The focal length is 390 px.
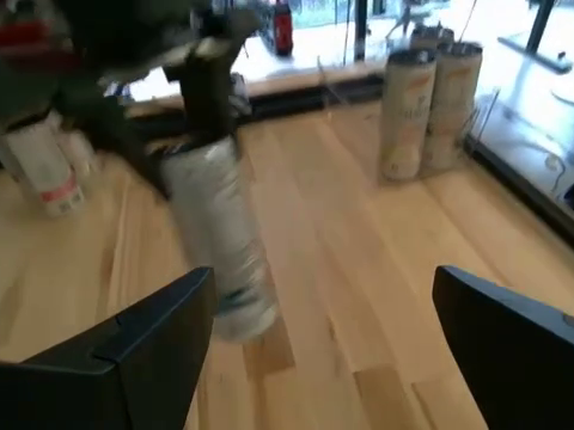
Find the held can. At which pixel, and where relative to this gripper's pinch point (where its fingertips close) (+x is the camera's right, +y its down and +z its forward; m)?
[221, 244], offset (-0.059, 0.002, 0.173)

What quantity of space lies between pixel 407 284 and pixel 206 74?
282 millimetres

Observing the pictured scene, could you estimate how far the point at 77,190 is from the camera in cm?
53.3

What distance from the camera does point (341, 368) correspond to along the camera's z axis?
339 millimetres

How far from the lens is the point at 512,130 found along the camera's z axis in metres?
2.27

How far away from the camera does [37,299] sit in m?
0.42

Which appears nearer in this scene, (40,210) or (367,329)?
(367,329)

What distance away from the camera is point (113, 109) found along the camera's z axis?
0.23m

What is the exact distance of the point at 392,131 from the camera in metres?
0.48

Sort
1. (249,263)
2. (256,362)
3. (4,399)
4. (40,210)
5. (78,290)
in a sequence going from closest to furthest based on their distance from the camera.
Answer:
(4,399) < (249,263) < (256,362) < (78,290) < (40,210)

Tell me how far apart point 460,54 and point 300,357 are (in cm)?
37.7

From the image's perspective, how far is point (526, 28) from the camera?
3.38m

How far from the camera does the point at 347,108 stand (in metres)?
0.69

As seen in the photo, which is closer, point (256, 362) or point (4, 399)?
point (4, 399)

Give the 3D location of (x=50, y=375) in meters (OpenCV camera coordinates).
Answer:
(-0.027, 0.019, 0.045)

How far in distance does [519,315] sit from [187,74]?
0.25 meters

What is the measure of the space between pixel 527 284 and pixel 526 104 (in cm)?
261.7

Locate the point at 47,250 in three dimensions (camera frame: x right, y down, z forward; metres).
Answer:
(-0.295, 0.043, 0.481)
